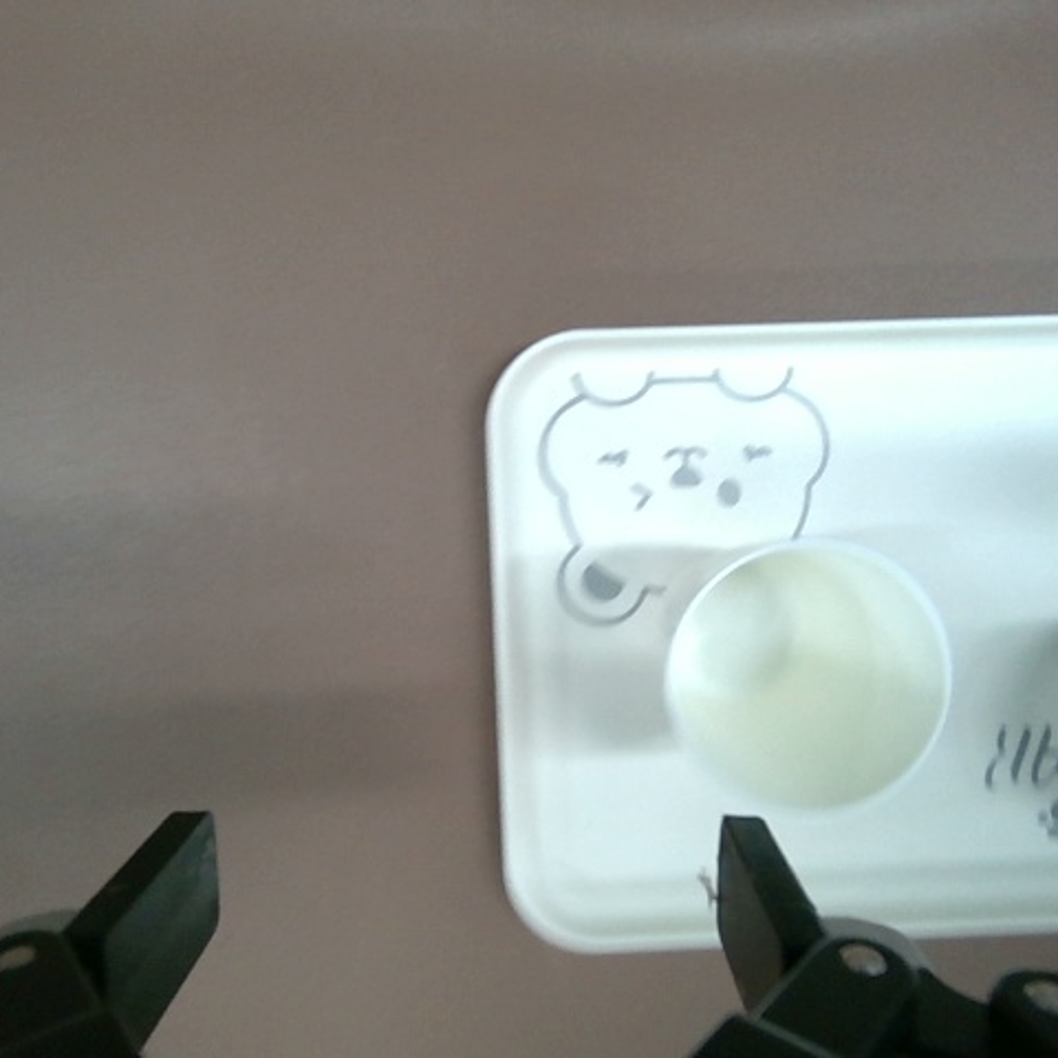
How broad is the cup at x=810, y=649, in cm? 9.6 cm
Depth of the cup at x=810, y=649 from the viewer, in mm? 310 mm
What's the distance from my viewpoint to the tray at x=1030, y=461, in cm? 30.6 cm
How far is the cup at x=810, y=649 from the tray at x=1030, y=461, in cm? 10.4 cm
